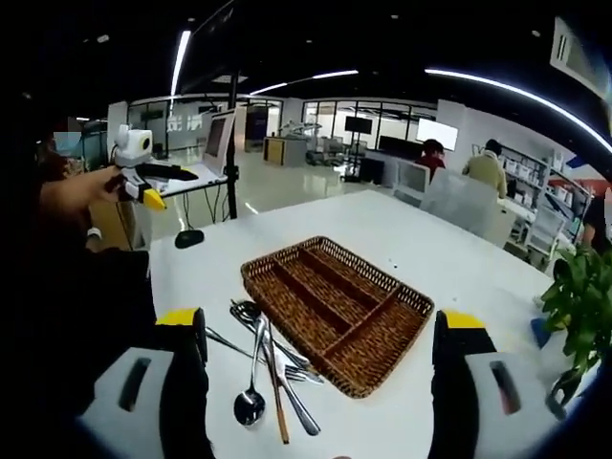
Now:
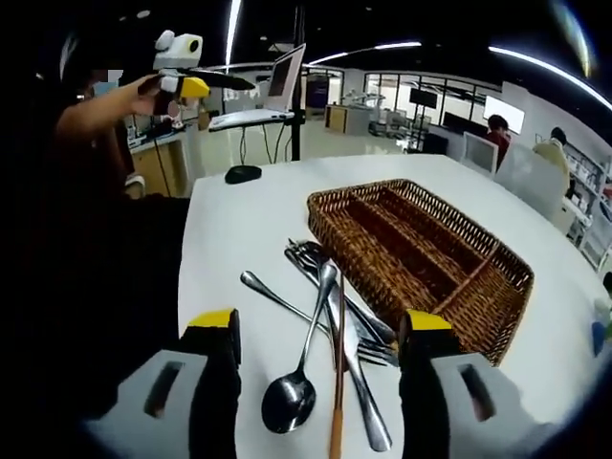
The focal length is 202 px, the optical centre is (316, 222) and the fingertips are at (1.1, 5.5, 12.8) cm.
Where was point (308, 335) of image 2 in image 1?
[253, 365]
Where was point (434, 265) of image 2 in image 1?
[334, 313]
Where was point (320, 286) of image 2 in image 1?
[256, 333]
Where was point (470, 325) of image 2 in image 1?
[372, 351]
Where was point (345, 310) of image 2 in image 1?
[274, 347]
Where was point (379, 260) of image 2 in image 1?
[296, 310]
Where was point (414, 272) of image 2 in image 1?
[323, 316]
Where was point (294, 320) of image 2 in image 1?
[241, 357]
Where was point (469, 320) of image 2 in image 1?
[370, 348]
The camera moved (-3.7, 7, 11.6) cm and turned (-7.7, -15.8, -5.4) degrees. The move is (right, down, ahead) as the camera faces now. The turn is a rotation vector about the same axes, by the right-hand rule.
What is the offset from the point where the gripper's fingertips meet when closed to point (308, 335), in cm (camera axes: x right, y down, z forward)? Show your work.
In image 1: (253, 365)
Lens distortion: too large to triangulate
Depth ≈ 18.9 cm
Right of the camera ≈ -0.8 cm
Down from the camera ≈ 11.8 cm
From the fingertips = (right, down, depth) - fingertips = (-0.8, 11.8, 18.9) - (1.1, 5.5, 12.8) = (-1.9, 6.3, 6.1) cm
Between the fingers? no
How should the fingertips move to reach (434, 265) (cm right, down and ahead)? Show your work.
In image 1: (334, 313)
Lens distortion: too large to triangulate
Depth ≈ 22.0 cm
Right of the camera ≈ 14.9 cm
Down from the camera ≈ 5.4 cm
From the fingertips = (right, down, depth) - fingertips = (14.9, 5.4, 22.0) - (1.1, 5.5, 12.8) = (13.8, -0.1, 9.2) cm
Between the fingers? no
